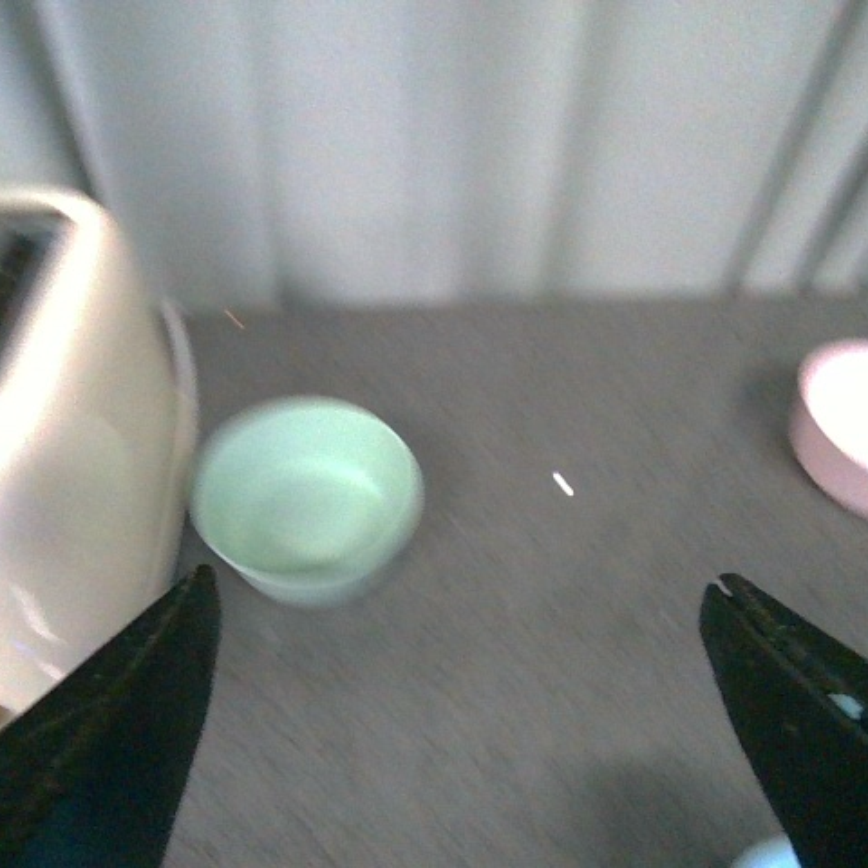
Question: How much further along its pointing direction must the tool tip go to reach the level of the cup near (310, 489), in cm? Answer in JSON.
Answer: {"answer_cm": 25.5}

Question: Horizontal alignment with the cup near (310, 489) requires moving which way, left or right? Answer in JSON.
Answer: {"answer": "left"}

